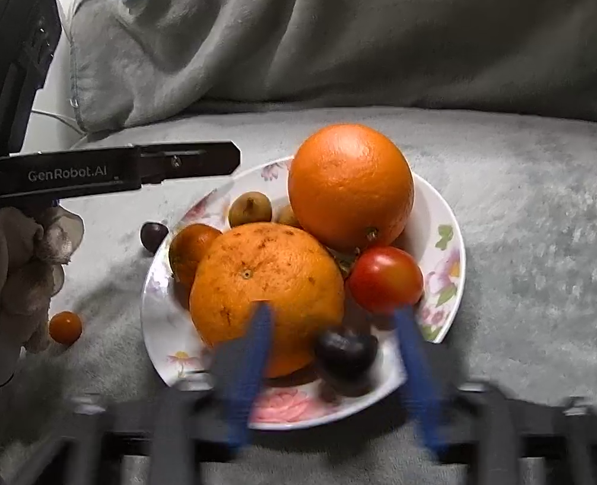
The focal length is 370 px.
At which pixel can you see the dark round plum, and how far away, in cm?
[346,349], 13.1 cm

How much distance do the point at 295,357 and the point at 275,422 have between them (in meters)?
0.029

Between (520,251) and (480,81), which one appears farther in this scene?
(480,81)

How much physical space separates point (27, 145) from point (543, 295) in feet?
2.097

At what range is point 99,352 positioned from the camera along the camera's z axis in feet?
0.710

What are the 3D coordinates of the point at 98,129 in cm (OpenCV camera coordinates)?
(-30.4, -16.3, 47.2)

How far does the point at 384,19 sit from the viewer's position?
0.835 ft

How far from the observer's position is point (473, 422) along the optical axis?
0.059 metres

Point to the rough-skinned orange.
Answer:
(267, 292)

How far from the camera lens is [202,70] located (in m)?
0.356

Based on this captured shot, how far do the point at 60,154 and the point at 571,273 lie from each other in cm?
25.0

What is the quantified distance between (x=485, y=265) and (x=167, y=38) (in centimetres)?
39.2

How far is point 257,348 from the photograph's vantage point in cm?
9.6

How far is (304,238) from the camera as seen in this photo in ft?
0.539

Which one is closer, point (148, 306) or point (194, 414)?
point (194, 414)

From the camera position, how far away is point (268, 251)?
15.4 centimetres

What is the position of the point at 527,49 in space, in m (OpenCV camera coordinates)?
(0.183, -0.155, 0.222)

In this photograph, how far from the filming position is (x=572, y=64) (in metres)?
0.207

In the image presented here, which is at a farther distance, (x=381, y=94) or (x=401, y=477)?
(x=381, y=94)
